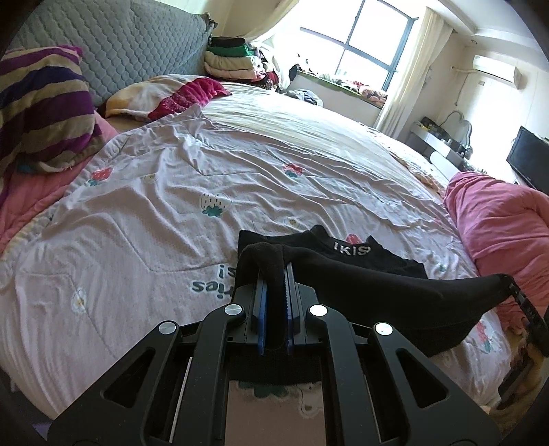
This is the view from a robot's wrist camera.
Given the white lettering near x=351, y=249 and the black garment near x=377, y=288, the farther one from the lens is the white lettering.
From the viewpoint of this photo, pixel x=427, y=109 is 224.7 cm away.
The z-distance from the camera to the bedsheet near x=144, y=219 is 29.7 cm.
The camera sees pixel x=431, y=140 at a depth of 209.5 cm.
